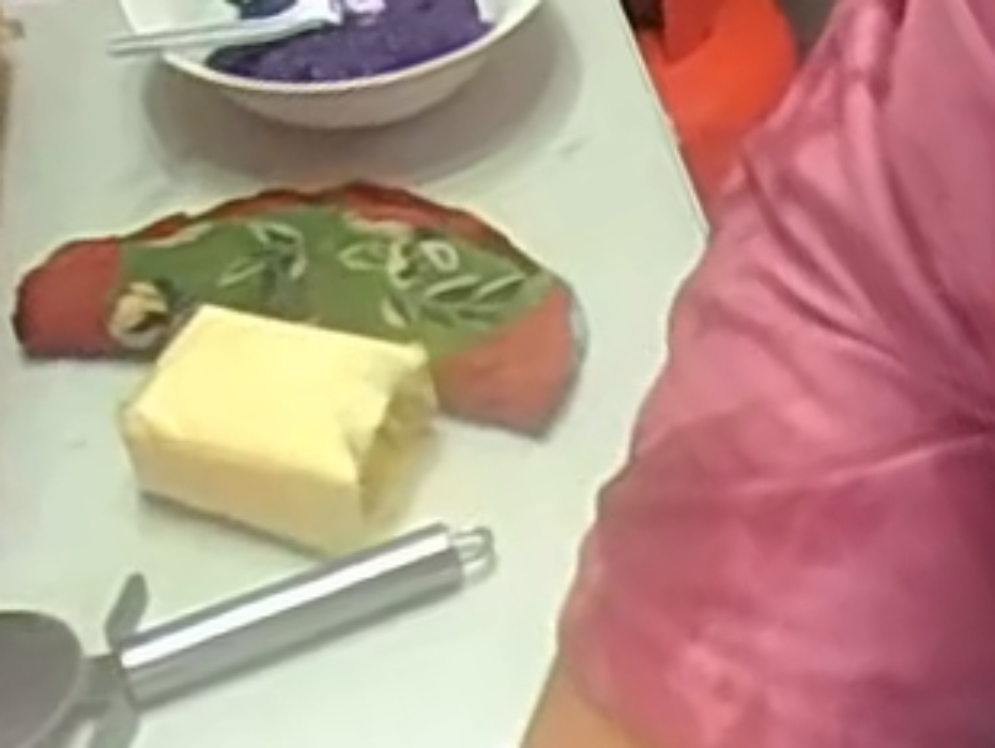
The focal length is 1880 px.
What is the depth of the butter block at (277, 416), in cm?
60.3
